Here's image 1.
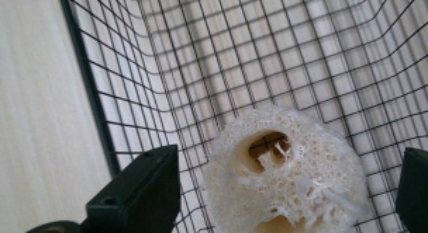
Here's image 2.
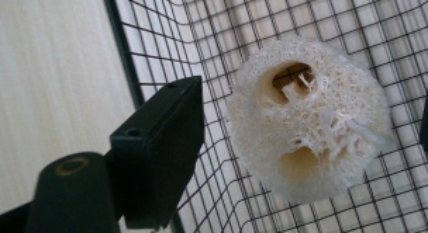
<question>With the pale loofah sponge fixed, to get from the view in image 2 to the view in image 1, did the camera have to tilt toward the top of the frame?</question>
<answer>yes</answer>
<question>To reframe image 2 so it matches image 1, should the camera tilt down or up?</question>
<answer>up</answer>
